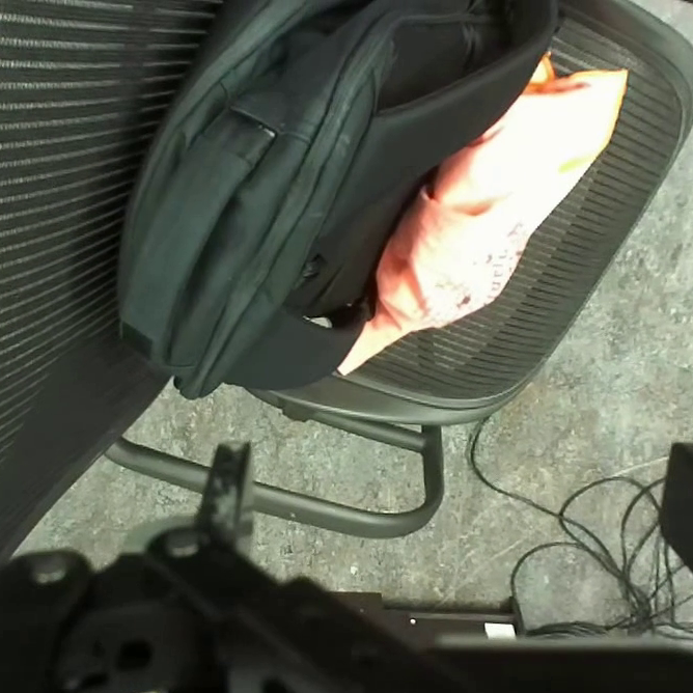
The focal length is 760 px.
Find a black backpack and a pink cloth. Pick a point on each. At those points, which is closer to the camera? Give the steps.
Black backpack: at (340, 89), depth ≈ 38.2 cm
Pink cloth: at (502, 183), depth ≈ 62.8 cm
Comparison: 38.2 < 62.8
Closer to the camera: black backpack
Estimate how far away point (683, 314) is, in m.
1.364
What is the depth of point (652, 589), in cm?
167.5
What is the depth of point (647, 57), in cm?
74.3
